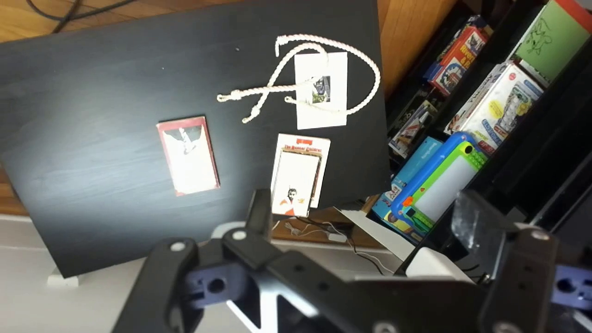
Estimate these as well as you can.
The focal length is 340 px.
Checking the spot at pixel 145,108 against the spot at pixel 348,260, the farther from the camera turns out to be the spot at pixel 348,260.
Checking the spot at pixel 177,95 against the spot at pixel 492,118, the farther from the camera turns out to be the spot at pixel 492,118.
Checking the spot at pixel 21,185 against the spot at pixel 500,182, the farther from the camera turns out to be the spot at pixel 500,182.
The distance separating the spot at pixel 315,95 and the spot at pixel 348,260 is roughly 86.4 centimeters.
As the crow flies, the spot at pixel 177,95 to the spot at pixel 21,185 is 40.7 centimeters.
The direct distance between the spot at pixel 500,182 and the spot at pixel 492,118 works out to 21.1 centimeters.
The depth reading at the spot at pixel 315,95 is 83.4 centimeters.
